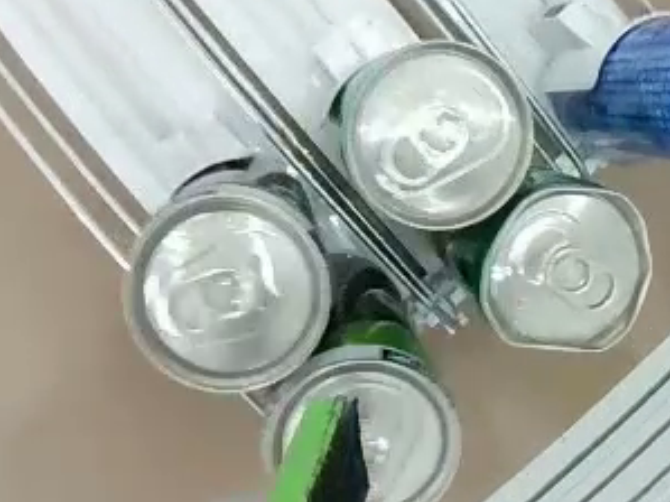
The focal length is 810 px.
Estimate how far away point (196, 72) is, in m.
0.33
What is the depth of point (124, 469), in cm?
34.0
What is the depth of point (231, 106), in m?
0.33
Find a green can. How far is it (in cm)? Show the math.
Pixel: (556, 267)
Endpoints: (489, 318), (638, 210)
Size in the image = sqrt((638 - 489)^2 + (318 - 210)^2) = 184 px
True size: about 5.2 cm
Distance from the camera = focal length * true size / size in the image = 810 * 5.2 / 184 = 22.9 cm
